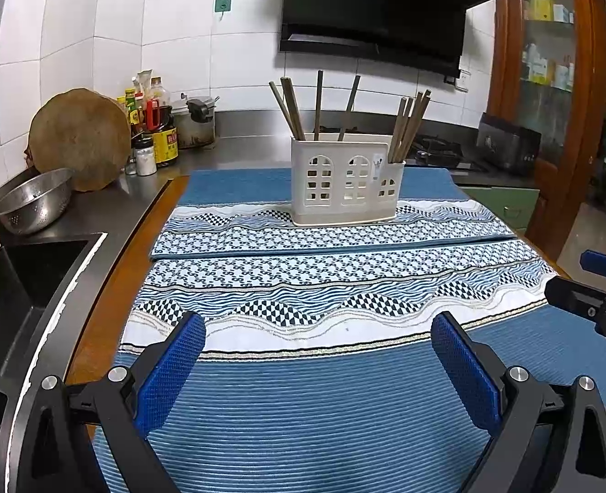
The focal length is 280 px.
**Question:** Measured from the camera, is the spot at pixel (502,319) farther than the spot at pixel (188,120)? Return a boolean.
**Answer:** false

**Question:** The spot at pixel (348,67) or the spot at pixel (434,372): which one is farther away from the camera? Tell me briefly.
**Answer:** The spot at pixel (348,67), by depth.

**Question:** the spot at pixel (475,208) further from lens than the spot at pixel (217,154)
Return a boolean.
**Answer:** false

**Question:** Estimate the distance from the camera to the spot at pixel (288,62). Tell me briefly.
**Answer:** About 40.8 inches.

